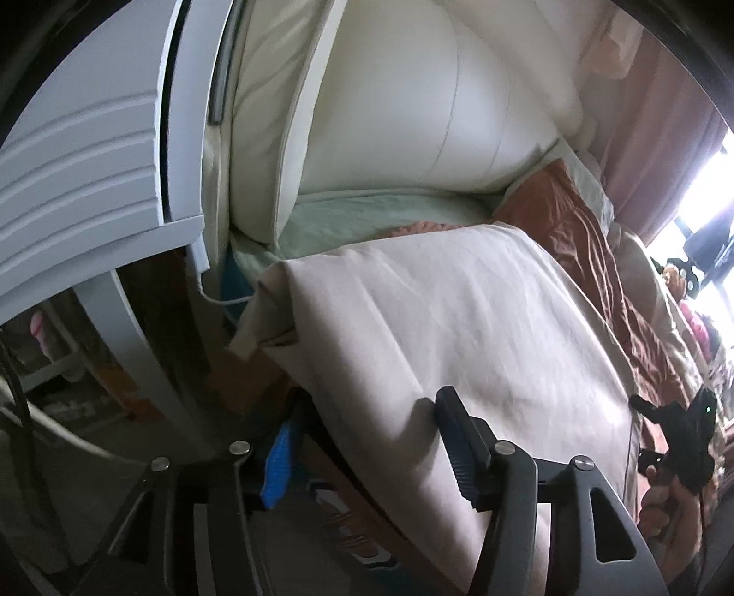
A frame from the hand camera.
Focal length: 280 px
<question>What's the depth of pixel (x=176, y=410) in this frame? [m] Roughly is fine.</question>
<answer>About 0.25 m.</answer>
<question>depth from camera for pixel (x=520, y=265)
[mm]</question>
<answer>About 216 mm.</answer>
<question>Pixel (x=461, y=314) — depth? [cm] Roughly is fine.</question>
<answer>Approximately 15 cm.</answer>
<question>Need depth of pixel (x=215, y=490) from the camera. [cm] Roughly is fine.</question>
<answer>It's about 5 cm away.</answer>
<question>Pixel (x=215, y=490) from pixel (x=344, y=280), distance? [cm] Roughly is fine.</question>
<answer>Approximately 9 cm.</answer>
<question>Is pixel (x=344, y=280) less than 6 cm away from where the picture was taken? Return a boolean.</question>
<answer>false</answer>
